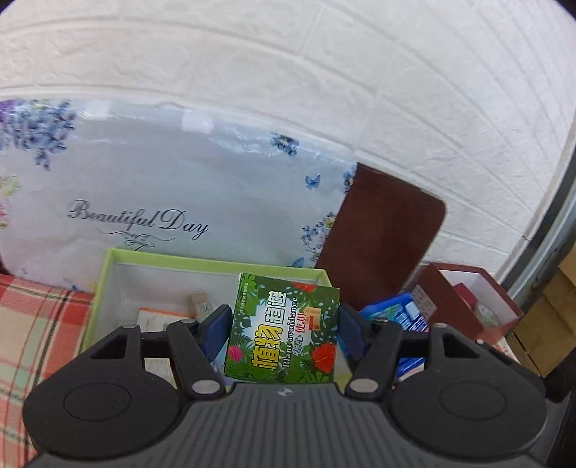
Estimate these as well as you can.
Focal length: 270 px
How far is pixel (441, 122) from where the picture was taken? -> 12.2 inches
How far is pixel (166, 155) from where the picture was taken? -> 9.3 inches
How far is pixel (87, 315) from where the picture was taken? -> 10.7 inches
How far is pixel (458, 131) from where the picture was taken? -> 12.7 inches
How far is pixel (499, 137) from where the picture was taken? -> 13.6 inches
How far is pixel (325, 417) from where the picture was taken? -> 1.9 inches
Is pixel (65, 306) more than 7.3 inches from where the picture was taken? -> yes
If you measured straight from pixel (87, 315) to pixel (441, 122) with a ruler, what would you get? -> 21.9 inches
